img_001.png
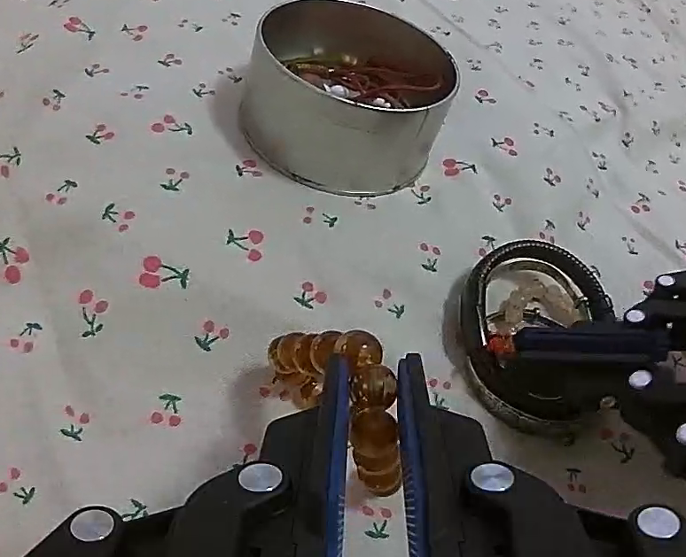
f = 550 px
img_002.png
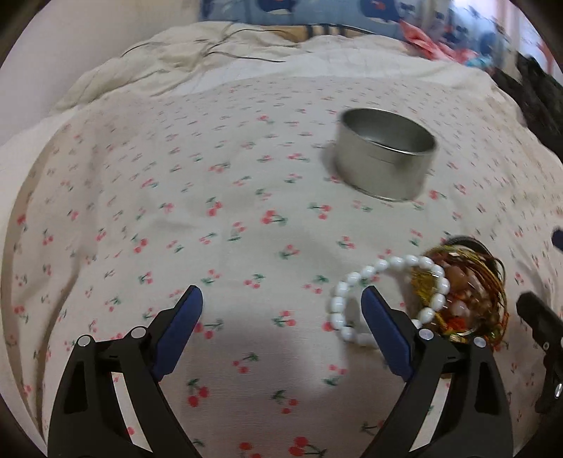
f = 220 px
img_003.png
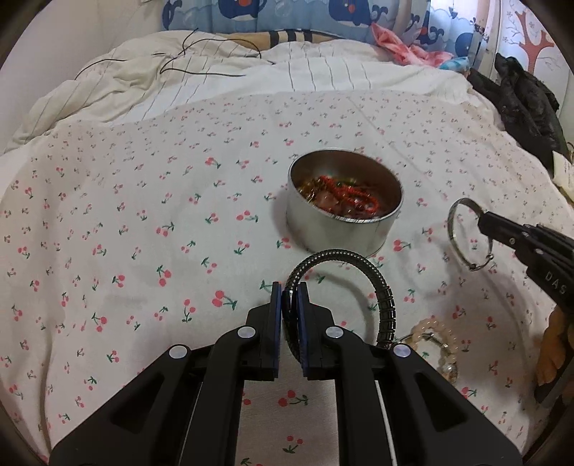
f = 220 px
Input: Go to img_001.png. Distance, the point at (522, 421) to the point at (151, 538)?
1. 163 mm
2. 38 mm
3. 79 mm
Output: 1. 163 mm
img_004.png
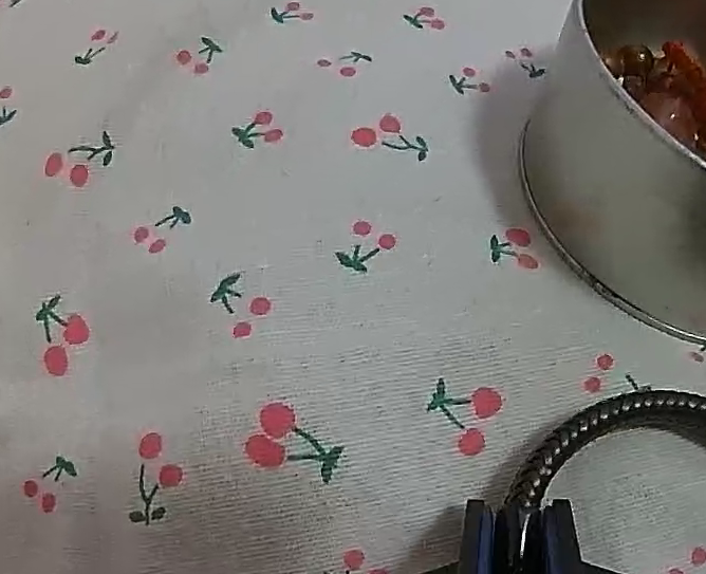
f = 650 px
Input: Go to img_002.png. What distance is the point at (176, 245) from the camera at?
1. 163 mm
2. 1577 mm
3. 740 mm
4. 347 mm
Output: 1. 163 mm
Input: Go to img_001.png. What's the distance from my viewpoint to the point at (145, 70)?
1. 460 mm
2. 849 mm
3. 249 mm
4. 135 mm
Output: 3. 249 mm
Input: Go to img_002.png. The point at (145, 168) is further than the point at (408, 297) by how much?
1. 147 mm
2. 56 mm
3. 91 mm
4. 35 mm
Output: 3. 91 mm
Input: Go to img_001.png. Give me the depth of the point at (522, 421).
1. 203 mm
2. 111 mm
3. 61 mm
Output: 1. 203 mm
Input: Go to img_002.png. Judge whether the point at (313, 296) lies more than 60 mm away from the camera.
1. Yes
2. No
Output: 1. Yes
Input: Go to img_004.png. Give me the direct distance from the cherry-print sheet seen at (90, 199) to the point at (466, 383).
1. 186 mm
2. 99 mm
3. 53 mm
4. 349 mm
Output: 2. 99 mm
